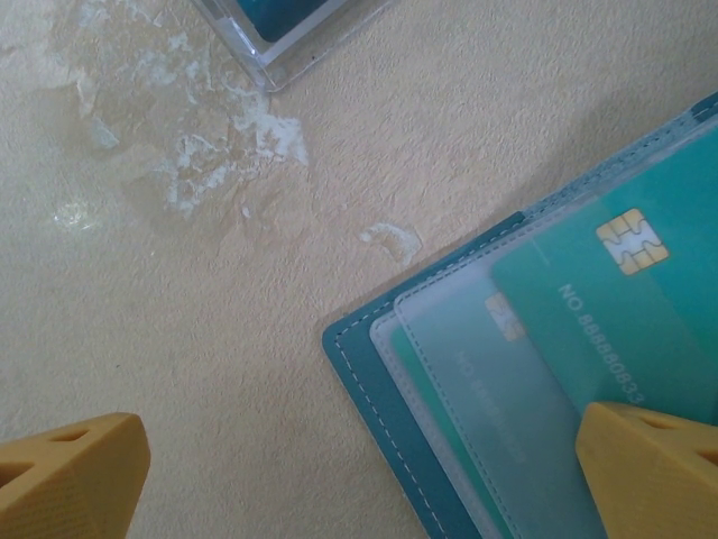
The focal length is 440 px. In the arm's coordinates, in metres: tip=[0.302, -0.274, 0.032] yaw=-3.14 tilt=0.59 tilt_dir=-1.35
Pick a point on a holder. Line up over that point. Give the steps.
Holder: at (370, 371)
Where the gripper would land: (365, 414)
Gap right in the image ~ 0.001 m
Gap up in the image ~ 0.011 m
Image right, in the arm's axes = (cos(yaw), sin(yaw)) = (cos(-3.14), sin(-3.14)) = (-1.000, -0.002)
Image up, in the arm's axes = (-sin(yaw), cos(yaw)) = (0.002, -1.000)
Move = gap right * image right + gap up * image up = 0.001 * (-1.000, -0.002) + 0.011 * (0.002, -1.000) = (-0.001, -0.011) m
Target = tip + move = (0.302, -0.274) + (-0.001, -0.011) = (0.301, -0.285) m
Length of the move = sqrt((-0.001)**2 + (-0.011)**2) = 0.011 m
Lined up before the move (within 0.02 m)? 0.011 < 0.02, so yes
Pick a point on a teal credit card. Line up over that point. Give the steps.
Teal credit card: at (629, 316)
Where the gripper would land: (365, 414)
Gap right in the image ~ 0.056 m
Gap up in the image ~ 0.024 m
Image right, in the arm's axes = (cos(yaw), sin(yaw)) = (cos(-3.14), sin(-3.14)) = (-1.000, -0.002)
Image up, in the arm's axes = (-sin(yaw), cos(yaw)) = (0.002, -1.000)
Move = gap right * image right + gap up * image up = 0.056 * (-1.000, -0.002) + 0.024 * (0.002, -1.000) = (-0.056, -0.024) m
Target = tip + move = (0.302, -0.274) + (-0.056, -0.024) = (0.246, -0.298) m
Length of the move = sqrt((-0.056)**2 + (-0.024)**2) = 0.061 m
Lined up before the move (within 0.02 m)? 0.061 >= 0.02, so no
